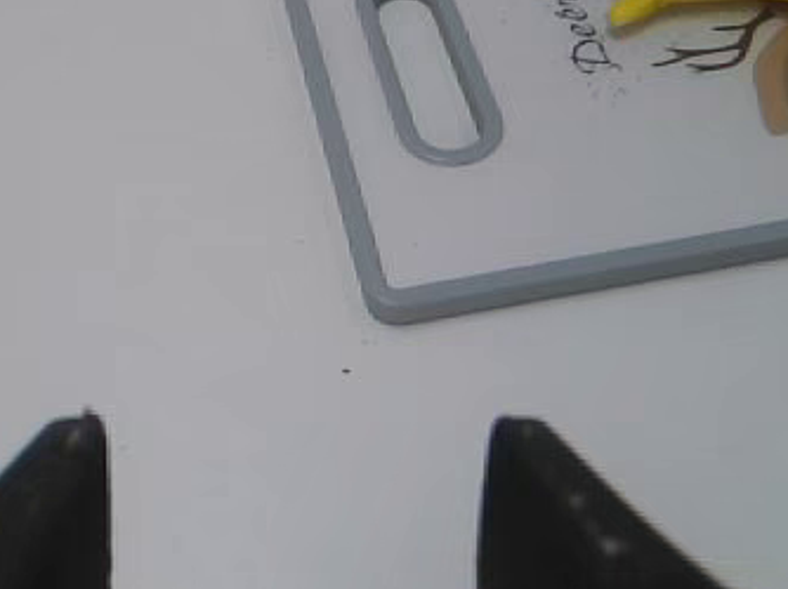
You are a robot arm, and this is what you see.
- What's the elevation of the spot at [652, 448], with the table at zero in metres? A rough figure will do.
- 0.00 m
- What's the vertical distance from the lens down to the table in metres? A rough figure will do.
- 0.33 m
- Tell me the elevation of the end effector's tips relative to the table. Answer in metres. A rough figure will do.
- 0.22 m
